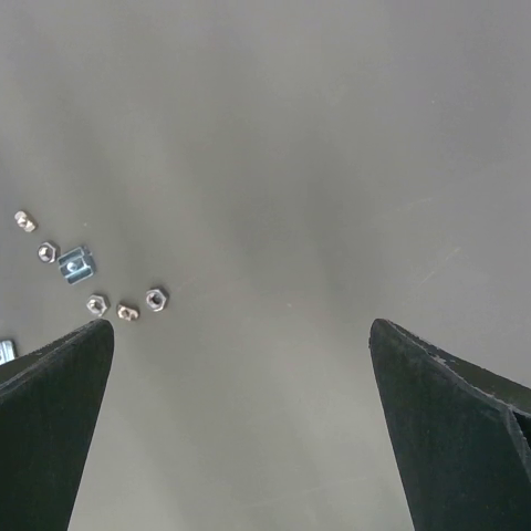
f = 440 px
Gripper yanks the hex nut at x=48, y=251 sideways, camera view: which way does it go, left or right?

right

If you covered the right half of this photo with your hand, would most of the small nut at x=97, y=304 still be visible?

yes

